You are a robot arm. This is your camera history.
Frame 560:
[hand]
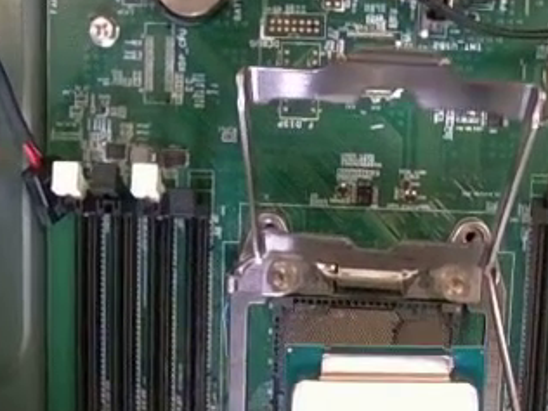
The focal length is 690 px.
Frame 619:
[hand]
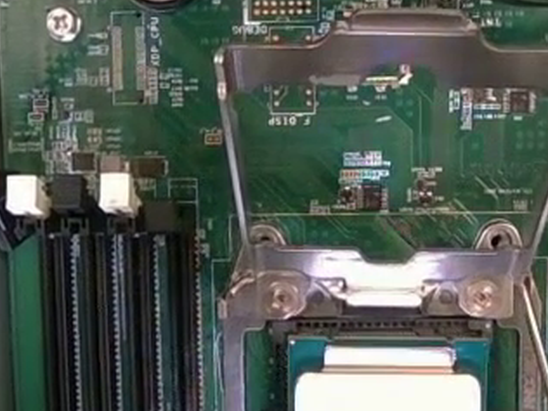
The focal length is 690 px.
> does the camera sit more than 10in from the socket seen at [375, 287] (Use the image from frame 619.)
No.
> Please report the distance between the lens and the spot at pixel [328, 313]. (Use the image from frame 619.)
6.3in.
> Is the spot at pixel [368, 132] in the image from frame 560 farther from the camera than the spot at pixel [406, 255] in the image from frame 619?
Yes.
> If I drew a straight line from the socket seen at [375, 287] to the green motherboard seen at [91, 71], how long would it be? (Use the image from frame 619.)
3.4in.
